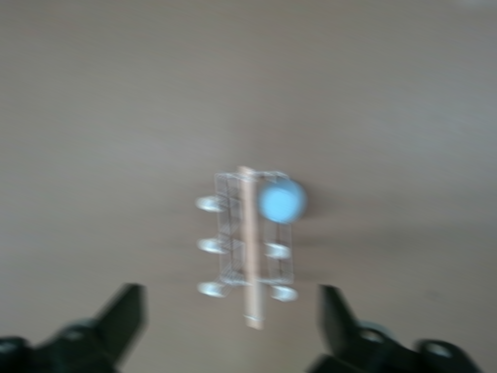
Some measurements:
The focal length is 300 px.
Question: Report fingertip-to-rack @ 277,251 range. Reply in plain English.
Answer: roughly 0.319 metres

